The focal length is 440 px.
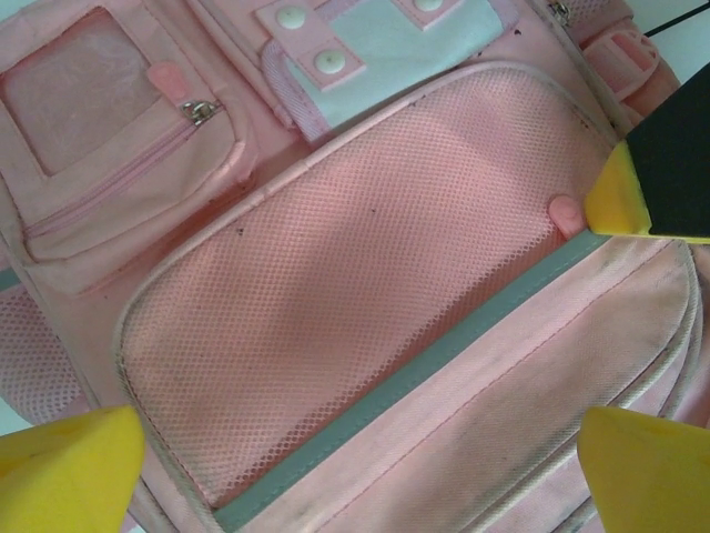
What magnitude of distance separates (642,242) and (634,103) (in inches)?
3.04

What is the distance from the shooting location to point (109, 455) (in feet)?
0.27

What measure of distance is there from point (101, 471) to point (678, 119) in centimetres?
17.9

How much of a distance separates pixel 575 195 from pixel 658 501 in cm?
13.0

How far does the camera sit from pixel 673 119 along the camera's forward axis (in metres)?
0.14

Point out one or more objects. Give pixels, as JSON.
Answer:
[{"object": "grey-green strip", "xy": [399, 383]}, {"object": "mesh pocket", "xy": [333, 289]}]

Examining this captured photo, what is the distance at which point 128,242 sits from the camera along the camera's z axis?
149 millimetres

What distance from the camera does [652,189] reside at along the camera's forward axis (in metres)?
0.14

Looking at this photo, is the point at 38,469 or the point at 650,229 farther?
the point at 650,229

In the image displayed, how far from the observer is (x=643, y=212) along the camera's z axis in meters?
0.14

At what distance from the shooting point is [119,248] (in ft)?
0.49

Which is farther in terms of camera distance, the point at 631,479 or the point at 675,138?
the point at 675,138

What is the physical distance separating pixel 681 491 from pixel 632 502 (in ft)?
0.04

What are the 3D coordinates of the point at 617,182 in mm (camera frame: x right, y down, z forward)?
(93, -30, 153)

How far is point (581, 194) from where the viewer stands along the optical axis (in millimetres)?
177

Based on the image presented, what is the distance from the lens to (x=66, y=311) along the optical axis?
148 millimetres

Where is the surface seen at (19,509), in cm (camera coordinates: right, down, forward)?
(-4.6, 3.3, 6.0)

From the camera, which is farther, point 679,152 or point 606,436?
point 679,152
